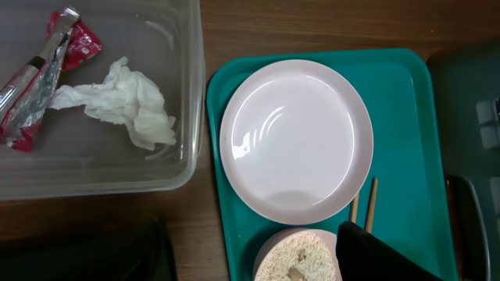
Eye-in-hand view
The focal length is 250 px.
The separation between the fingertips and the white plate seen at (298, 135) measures 22 cm.
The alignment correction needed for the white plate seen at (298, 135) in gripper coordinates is 6 cm to the right and 6 cm down.
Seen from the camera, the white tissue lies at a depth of 23 cm.
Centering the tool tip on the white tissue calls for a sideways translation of 11 cm to the left.
